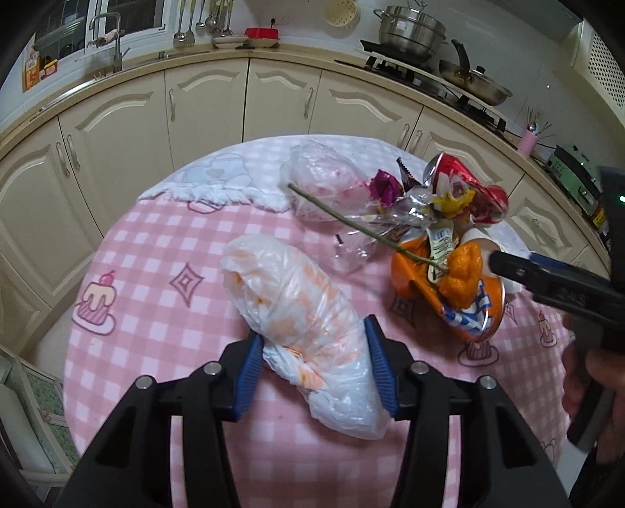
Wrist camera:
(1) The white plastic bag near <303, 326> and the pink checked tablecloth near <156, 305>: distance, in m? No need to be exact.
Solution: 0.11 m
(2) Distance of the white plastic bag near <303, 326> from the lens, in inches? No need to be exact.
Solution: 4 in
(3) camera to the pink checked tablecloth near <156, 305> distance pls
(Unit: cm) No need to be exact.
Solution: 13 cm
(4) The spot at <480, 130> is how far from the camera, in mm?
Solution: 538 mm
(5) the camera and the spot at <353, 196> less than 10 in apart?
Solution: yes
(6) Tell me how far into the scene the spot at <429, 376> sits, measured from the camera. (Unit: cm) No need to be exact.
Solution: 7 cm
